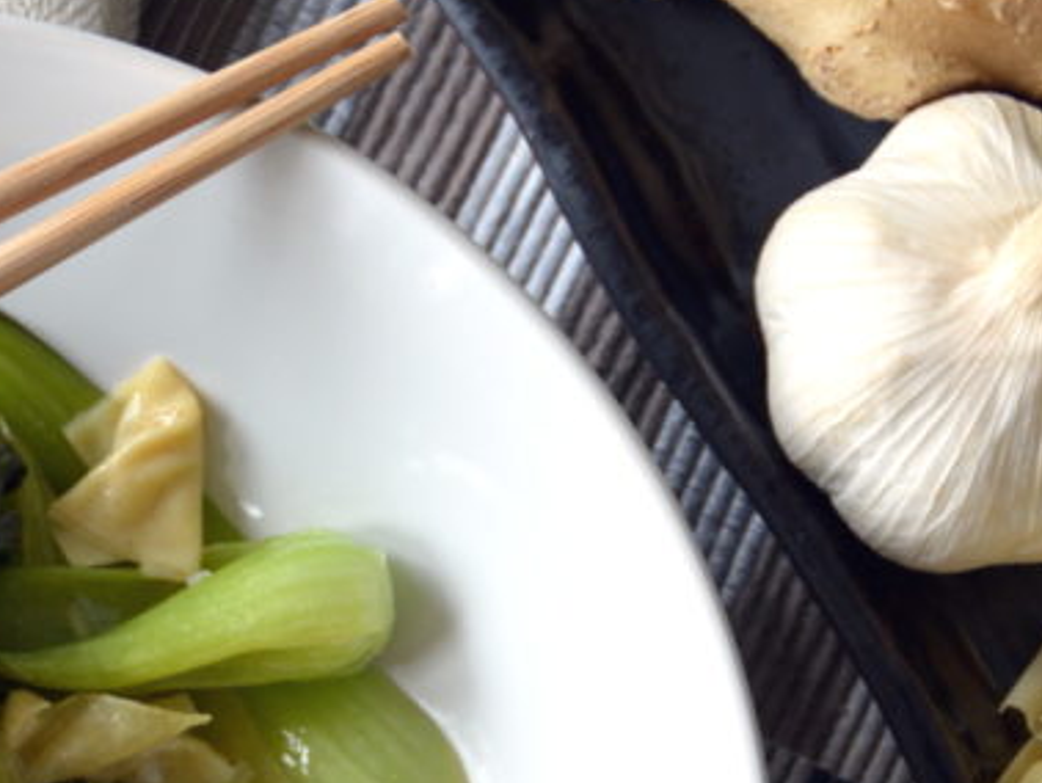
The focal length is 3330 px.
Question: distance camera the garlic bulb @ (988, 337)
(in inches) Return JSON.
Answer: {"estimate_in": 16.4}

Question: Depth reading at the spot at (249, 701)? (in inches) Return JSON.
Answer: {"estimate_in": 16.8}

Question: distance camera the spot at (599, 748)
(in inches) Return JSON.
Answer: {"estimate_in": 16.3}

Question: How far does the spot at (616, 238) lie from the point of view of this shot? (in inches) Return JSON.
Answer: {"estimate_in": 16.9}

Question: What's the camera's distance to the spot at (558, 530)? (in inches) Return JSON.
Answer: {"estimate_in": 16.1}

